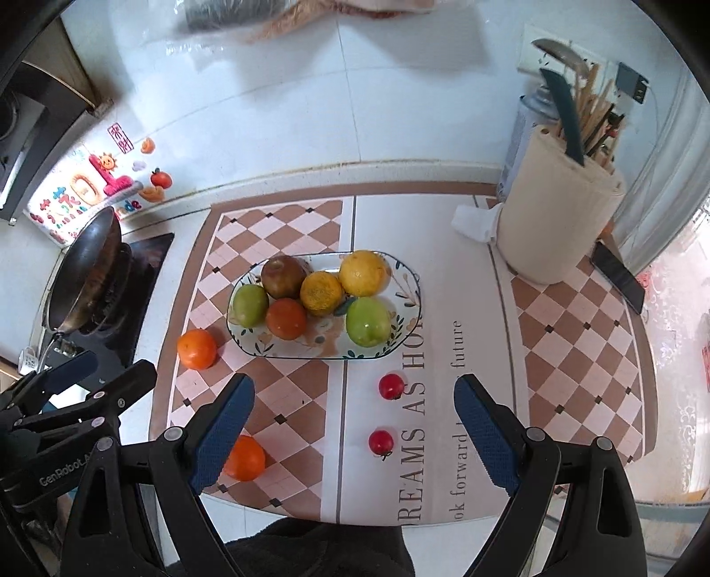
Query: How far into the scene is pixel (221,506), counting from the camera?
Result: 282 mm from the camera.
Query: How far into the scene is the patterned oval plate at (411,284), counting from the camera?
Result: 366 mm from the camera.
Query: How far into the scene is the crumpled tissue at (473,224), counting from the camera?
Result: 415 mm from the camera.
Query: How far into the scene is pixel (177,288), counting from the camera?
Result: 455 mm from the camera.
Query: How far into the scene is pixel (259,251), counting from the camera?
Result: 462 mm from the camera.
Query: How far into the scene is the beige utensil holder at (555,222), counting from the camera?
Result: 264 mm from the camera.
